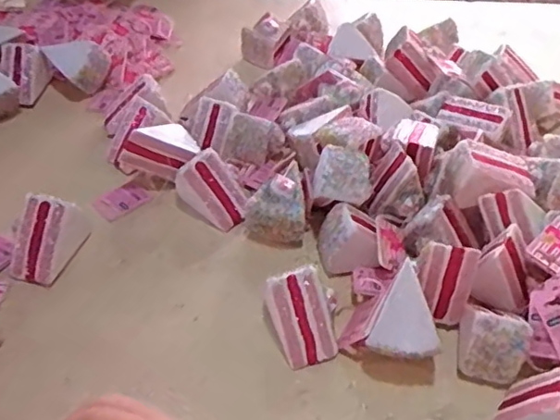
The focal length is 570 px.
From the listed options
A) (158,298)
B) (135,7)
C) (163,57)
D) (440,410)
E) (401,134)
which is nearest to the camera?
(440,410)

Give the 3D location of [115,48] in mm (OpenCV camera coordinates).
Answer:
(-253, -248, 891)

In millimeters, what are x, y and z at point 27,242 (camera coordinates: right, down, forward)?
(-259, 34, 599)

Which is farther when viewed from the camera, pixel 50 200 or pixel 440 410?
pixel 50 200

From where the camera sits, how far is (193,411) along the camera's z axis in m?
0.50

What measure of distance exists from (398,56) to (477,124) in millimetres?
168

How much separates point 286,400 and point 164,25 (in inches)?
28.60

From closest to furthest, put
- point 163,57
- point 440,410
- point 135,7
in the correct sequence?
1. point 440,410
2. point 163,57
3. point 135,7

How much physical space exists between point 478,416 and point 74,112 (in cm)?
64.3

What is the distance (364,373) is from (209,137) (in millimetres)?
361

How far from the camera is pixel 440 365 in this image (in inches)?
21.93

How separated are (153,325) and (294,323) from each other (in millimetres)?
143

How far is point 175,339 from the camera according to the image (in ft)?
1.83

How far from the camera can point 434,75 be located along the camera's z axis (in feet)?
2.73

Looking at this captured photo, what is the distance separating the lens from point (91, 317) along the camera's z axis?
0.56m

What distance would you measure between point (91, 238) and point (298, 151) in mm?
261

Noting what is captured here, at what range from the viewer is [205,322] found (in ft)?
1.90

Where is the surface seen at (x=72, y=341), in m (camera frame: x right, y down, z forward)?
(-0.193, 0.123, 0.543)

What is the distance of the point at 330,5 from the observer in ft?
3.59

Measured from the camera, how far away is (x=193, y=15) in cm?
108.8

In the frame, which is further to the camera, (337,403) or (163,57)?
(163,57)

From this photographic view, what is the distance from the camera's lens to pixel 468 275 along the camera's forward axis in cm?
54.3

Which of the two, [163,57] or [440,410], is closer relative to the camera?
[440,410]
